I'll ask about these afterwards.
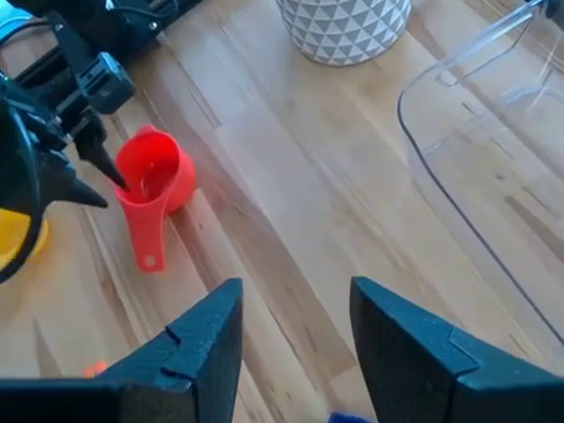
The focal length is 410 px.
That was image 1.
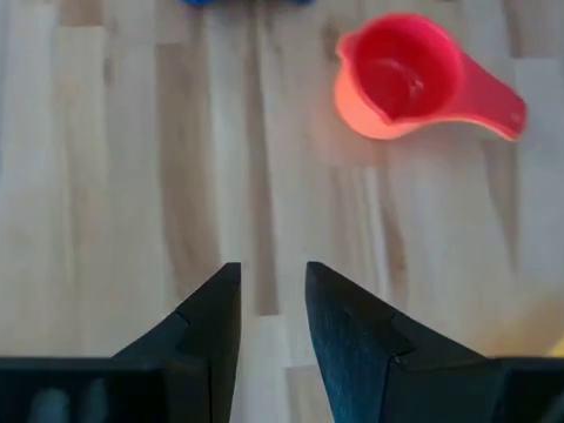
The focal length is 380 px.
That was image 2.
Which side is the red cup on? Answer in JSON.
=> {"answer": "right"}
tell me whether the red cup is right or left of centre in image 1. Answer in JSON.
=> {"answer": "left"}
